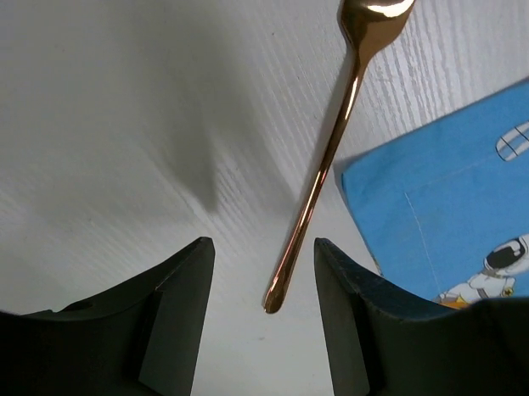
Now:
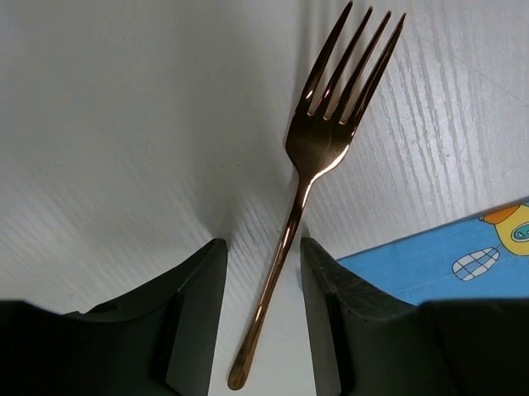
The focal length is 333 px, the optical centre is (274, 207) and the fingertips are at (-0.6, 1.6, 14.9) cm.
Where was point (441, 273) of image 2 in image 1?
[484, 153]
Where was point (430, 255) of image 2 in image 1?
[474, 132]
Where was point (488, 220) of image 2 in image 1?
out of view
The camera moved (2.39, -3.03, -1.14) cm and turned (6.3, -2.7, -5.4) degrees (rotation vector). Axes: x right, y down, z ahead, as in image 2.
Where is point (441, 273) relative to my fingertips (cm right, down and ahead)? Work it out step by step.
In image 1: (484, 153)
Lens distortion: small
Corrected for the turn = (484, 153) rotated by (-6.3, 2.7, 5.4) degrees = (507, 210)
Shift in x = 507 - 441 = 66 px
Pixels from centre = 507 - 274 = 233 px
Depth = (focal length * move right - pixels from centre * move ahead) / shift = (333 * 2.39 - 233 * (-1.14)) / 66 = (795.87 - (-265.62)) / 66 = 1061.49 / 66 = 16.1 cm
Right of the camera = (x - centre x) * depth / focal length = (441 - 274) * 16.1 / 333 = 8.1 cm
Down from the camera = (y - centre y) * depth / focal length = (273 - 207) * 16.1 / 333 = 3.2 cm
From the fingertips = (right, down, depth) - fingertips = (8.1, 3.2, 16.1) - (-0.6, 1.6, 14.9) = (8.7, 1.6, 1.2) cm
Between the fingers? no
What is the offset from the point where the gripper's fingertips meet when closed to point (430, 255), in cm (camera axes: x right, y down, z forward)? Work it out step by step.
In image 1: (474, 132)
Lens distortion: small
Corrected for the turn = (474, 132) rotated by (-6.3, 2.7, 5.4) degrees = (497, 188)
Shift in x = 497 - 430 = 67 px
Pixels from centre = 497 - 274 = 223 px
Depth = (focal length * move right - pixels from centre * move ahead) / shift = (333 * 2.39 - 223 * (-1.14)) / 67 = (795.87 - (-254.22)) / 67 = 1050.09 / 67 = 15.7 cm
Right of the camera = (x - centre x) * depth / focal length = (430 - 274) * 15.7 / 333 = 7.4 cm
Down from the camera = (y - centre y) * depth / focal length = (255 - 207) * 15.7 / 333 = 2.3 cm
From the fingertips = (right, down, depth) - fingertips = (7.4, 2.3, 15.7) - (-0.6, 1.6, 14.9) = (8.0, 0.7, 0.8) cm
Between the fingers? no
